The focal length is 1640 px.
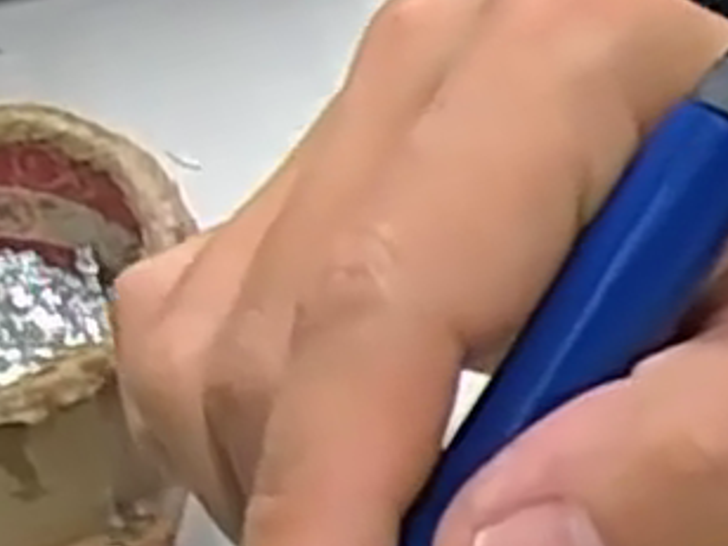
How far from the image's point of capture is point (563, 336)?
178 millimetres

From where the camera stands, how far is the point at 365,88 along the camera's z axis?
0.666 feet

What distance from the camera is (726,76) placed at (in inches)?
7.14

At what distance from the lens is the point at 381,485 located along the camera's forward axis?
0.166 metres

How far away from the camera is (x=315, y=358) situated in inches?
6.68

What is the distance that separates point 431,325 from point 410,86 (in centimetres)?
3.9

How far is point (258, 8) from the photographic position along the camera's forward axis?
1.418 feet

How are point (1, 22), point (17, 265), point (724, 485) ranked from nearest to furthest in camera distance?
point (724, 485)
point (17, 265)
point (1, 22)

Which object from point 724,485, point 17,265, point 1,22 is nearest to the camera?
point 724,485

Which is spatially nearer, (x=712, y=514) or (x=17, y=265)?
(x=712, y=514)

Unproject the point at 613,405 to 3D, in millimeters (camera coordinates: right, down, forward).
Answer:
(25, 13, 168)

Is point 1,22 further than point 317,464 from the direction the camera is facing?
Yes

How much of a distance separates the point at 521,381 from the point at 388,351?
0.018 metres

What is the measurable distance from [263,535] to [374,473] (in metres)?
0.013

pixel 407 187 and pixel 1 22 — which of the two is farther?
pixel 1 22

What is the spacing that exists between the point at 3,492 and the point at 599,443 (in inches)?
5.46

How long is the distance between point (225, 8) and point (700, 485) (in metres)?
0.291

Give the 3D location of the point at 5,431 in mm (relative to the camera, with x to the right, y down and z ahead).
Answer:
(-57, 25, 262)

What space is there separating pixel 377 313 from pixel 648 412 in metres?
0.029

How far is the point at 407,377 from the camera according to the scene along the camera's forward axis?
168 mm

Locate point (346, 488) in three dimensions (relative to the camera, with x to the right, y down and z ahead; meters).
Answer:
(-0.002, 0.022, 0.165)

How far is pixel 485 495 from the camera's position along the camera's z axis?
6.38 inches

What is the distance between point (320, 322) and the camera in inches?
6.74
